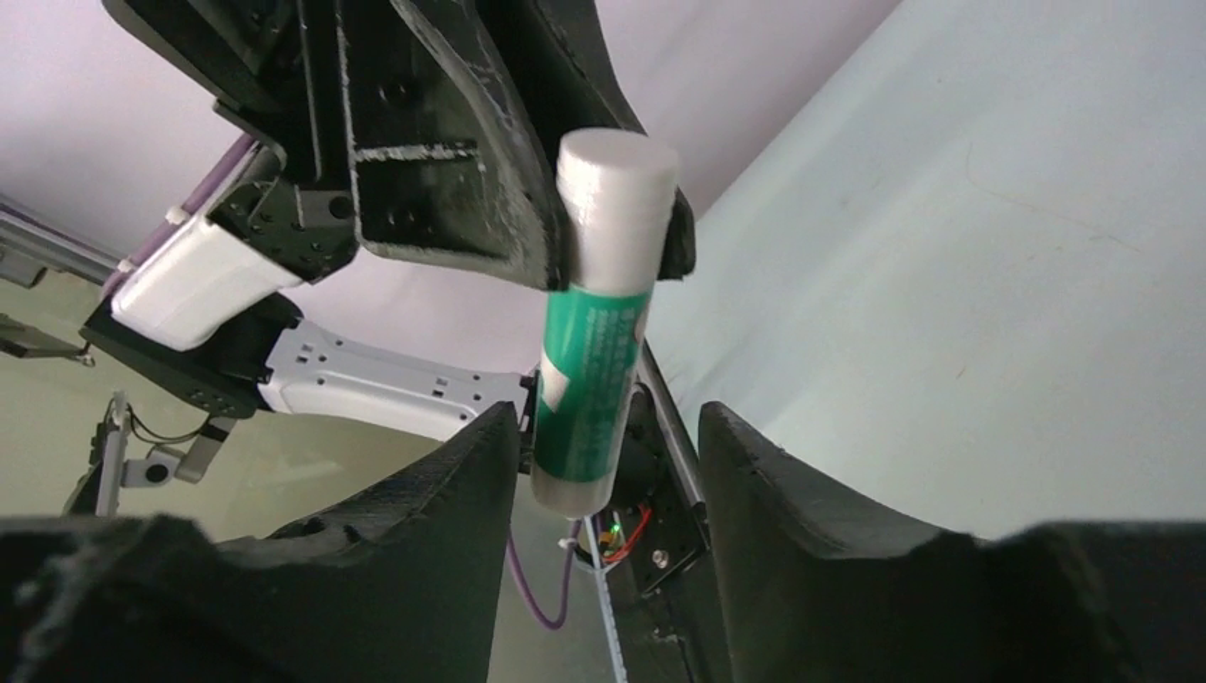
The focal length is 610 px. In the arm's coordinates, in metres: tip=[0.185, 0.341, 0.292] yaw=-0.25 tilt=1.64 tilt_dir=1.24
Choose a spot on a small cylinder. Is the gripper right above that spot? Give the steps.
Small cylinder: at (617, 170)
Spot straight below the gripper: (1066, 670)
Gap right in the image ≈ 0.055 m, after correcting for the viewing angle (in raw pixels, the point is left of the landing spot)
Gap up in the image ≈ -0.012 m, after correcting for the viewing angle (in raw pixels, the point is above the landing spot)
Image right, in the arm's axes = (cos(yaw), sin(yaw)) = (cos(-0.25), sin(-0.25)) = (0.969, -0.247)
Image up, in the arm's axes = (-sin(yaw), cos(yaw)) = (0.247, 0.969)
Move = gap right × image right + gap up × image up = 0.055 × (0.969, -0.247) + (-0.012) × (0.247, 0.969) = (0.050, -0.025) m
Target = tip + move = (0.185, 0.341) + (0.050, -0.025) = (0.235, 0.316) m
Length of the move = √(0.050² + (-0.025)²) = 0.056 m
Lined up (within 0.02 m)? 0.056 ≥ 0.02, so no
